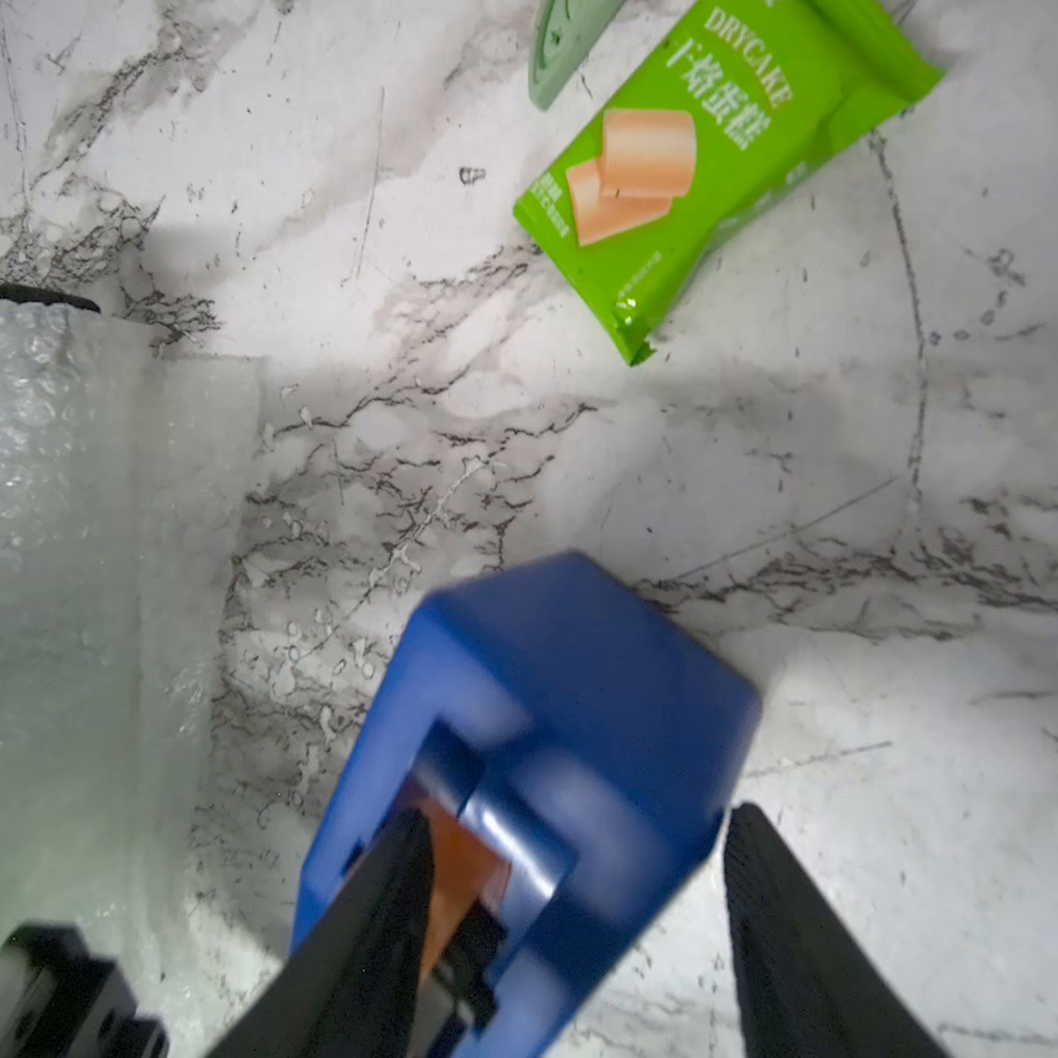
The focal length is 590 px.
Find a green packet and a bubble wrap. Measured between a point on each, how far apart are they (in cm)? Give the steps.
Green packet: at (706, 156), depth ≈ 12.8 cm
Bubble wrap: at (19, 549), depth ≈ 20.9 cm
Difference in the image plane ≈ 23.9 cm
Depth difference = 20.9 - 12.8 = 8.1 cm
Total distance = √(difference in the image plane² + depth difference²) = √(23.9² + 8.1²) = 25.2 cm
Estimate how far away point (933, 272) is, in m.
0.127
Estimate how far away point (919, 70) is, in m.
0.119
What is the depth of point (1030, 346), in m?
0.120
